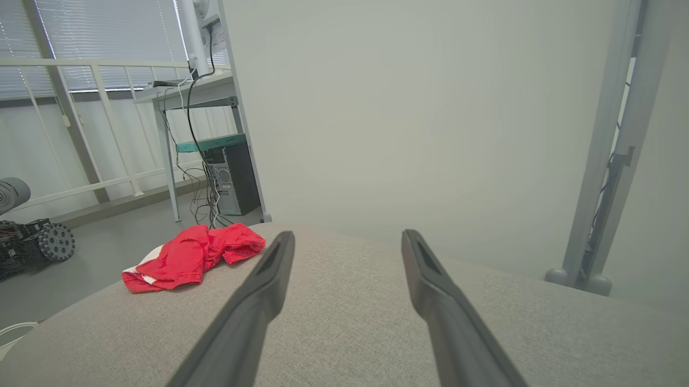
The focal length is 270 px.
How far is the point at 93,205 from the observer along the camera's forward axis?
2.100 metres

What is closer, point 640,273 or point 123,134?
point 640,273

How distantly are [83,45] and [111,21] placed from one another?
0.301 m

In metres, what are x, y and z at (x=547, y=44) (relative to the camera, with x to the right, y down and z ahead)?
(0.358, -0.300, 0.447)

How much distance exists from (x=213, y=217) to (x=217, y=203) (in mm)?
141

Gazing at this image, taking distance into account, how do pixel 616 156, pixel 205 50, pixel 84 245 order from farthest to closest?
pixel 84 245, pixel 205 50, pixel 616 156

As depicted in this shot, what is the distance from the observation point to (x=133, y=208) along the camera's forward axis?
2.235 meters

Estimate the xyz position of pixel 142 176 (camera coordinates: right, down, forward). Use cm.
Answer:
(-176.7, -34.5, 230.3)

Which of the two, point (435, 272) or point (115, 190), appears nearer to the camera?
point (435, 272)

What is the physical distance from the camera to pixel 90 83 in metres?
1.967

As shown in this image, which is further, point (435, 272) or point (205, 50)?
point (205, 50)

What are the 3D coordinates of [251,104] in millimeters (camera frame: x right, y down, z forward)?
(-320, -387, 922)

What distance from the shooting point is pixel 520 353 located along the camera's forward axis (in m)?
0.233

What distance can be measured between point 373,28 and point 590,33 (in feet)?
1.352

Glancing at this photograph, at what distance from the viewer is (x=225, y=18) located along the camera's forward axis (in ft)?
2.769

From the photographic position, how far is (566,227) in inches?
20.74

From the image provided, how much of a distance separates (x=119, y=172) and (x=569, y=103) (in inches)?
114.60

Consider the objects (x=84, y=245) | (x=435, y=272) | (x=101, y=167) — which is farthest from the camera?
(x=101, y=167)

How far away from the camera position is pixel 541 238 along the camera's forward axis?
55.9cm

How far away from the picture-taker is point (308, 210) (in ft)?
3.107

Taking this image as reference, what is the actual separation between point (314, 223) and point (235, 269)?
53.7cm

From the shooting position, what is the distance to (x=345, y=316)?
29.6 cm

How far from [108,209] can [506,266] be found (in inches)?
106.88
